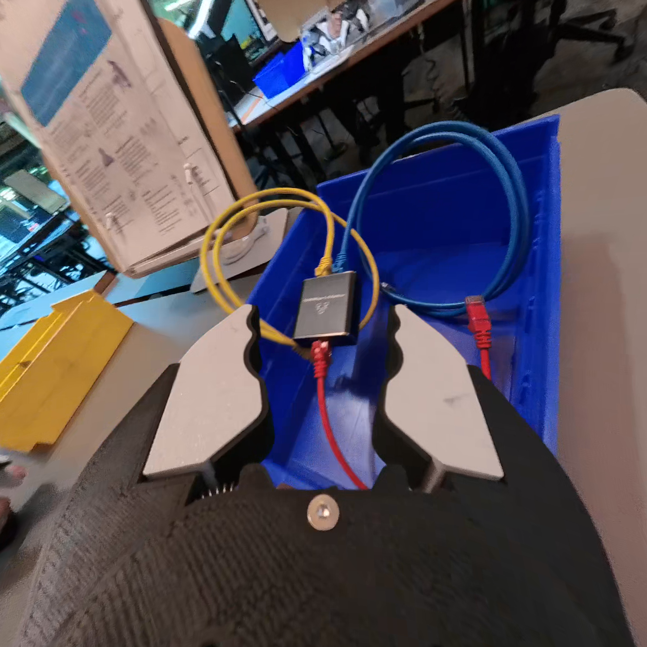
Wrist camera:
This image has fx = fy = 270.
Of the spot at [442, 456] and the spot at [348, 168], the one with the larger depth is the spot at [348, 168].
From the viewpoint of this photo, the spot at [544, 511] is 5.4 centimetres away.
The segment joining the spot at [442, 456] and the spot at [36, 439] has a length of 66.4 centimetres.
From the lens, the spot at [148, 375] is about 45.9 centimetres away.
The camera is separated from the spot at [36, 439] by 45.6 centimetres.
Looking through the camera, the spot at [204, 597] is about 4.1 centimetres away.
